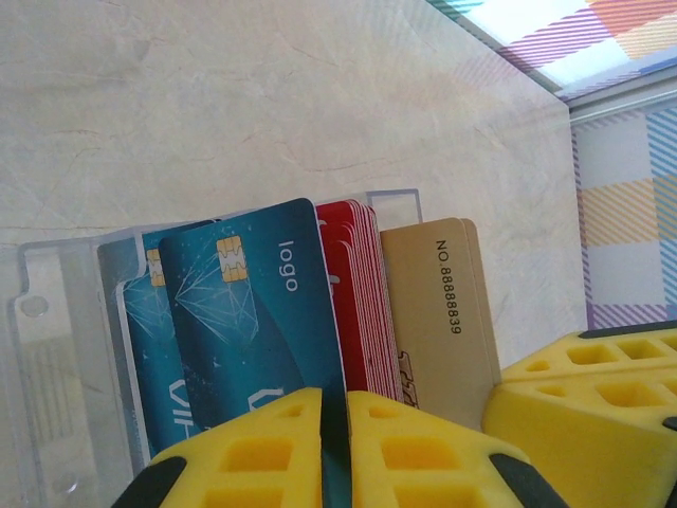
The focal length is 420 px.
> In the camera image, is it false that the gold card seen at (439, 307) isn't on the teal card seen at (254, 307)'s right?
yes
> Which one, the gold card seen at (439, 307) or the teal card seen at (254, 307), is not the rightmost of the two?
the teal card
